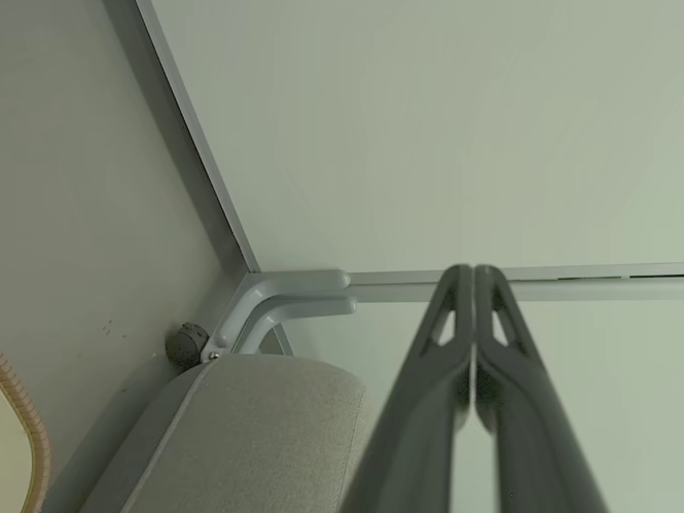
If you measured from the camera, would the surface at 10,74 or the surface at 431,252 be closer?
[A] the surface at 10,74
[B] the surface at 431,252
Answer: A
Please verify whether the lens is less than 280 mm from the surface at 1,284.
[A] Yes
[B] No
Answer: B
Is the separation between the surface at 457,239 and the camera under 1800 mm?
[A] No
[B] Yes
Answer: B
